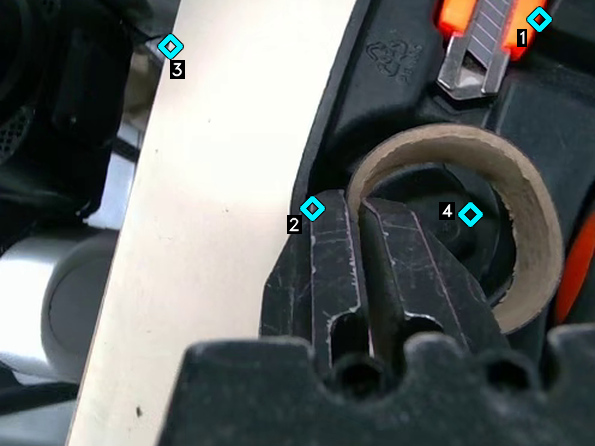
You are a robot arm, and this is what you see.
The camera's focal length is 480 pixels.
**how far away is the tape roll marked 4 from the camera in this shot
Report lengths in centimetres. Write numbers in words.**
Eleven centimetres

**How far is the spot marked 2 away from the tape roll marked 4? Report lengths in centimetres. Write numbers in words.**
Five centimetres

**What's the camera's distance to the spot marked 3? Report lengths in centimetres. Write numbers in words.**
Fifteen centimetres

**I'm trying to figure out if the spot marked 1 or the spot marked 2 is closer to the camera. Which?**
The spot marked 2

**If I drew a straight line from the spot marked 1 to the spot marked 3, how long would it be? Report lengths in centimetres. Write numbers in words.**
Eleven centimetres

